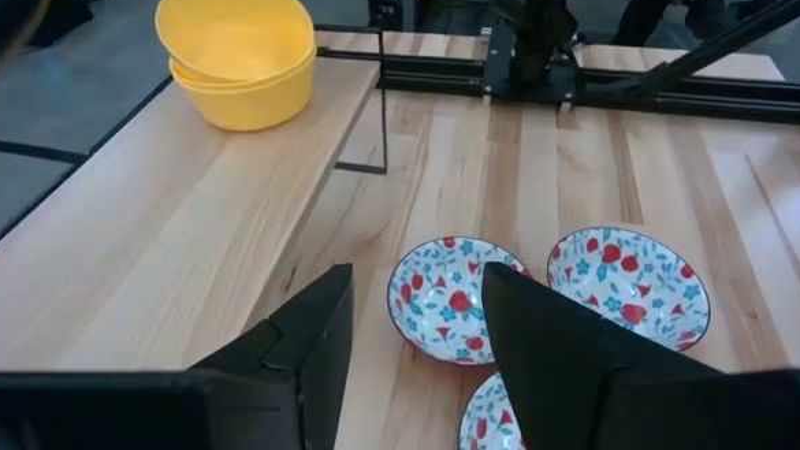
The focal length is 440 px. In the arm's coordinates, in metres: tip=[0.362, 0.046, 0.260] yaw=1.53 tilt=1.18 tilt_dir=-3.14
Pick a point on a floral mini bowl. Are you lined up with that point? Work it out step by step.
Floral mini bowl: at (490, 397)
Going straight down, the gripper lands: below the image
Error right in the image: about 0.041 m
Error up in the image: about 0.071 m
Image right, in the arm's axes = (cos(yaw), sin(yaw)) = (cos(1.53), sin(1.53)) = (0.041, 0.999)
Image up, in the arm's axes = (-sin(yaw), cos(yaw)) = (-0.999, 0.041)
Move = error right * image right + error up * image up = 0.041 * (0.041, 0.999) + 0.071 * (-0.999, 0.041) = (-0.069, 0.044) m
Target = tip + move = (0.362, 0.046) + (-0.069, 0.044) = (0.293, 0.090) m
Length of the move = sqrt((-0.069)^2 + 0.044^2) = 0.082 m
Lined up (within 0.02 m)? 0.082 >= 0.02, so no
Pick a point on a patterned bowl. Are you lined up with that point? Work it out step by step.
Patterned bowl: at (617, 271)
Going straight down, the gripper lands: below the image
Error right in the image: about 0.177 m
Error up in the image: about 0.189 m
Image right, in the arm's axes = (cos(yaw), sin(yaw)) = (cos(1.53), sin(1.53)) = (0.041, 0.999)
Image up, in the arm's axes = (-sin(yaw), cos(yaw)) = (-0.999, 0.041)
Move = error right * image right + error up * image up = 0.177 * (0.041, 0.999) + 0.189 * (-0.999, 0.041) = (-0.182, 0.185) m
Target = tip + move = (0.362, 0.046) + (-0.182, 0.185) = (0.180, 0.231) m
Length of the move = sqrt((-0.182)^2 + 0.185^2) = 0.260 m
Lined up (within 0.02 m)? 0.260 >= 0.02, so no
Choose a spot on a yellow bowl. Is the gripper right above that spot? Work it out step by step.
Yellow bowl: at (234, 25)
Going straight down, the gripper lands: below the image
Error right in the image: about -0.145 m
Error up in the image: about 0.321 m
Image right, in the arm's axes = (cos(yaw), sin(yaw)) = (cos(1.53), sin(1.53)) = (0.041, 0.999)
Image up, in the arm's axes = (-sin(yaw), cos(yaw)) = (-0.999, 0.041)
Move = error right * image right + error up * image up = -0.145 * (0.041, 0.999) + 0.321 * (-0.999, 0.041) = (-0.327, -0.132) m
Target = tip + move = (0.362, 0.046) + (-0.327, -0.132) = (0.035, -0.086) m
Length of the move = sqrt((-0.327)^2 + (-0.132)^2) = 0.353 m
Lined up (within 0.02 m)? 0.353 >= 0.02, so no
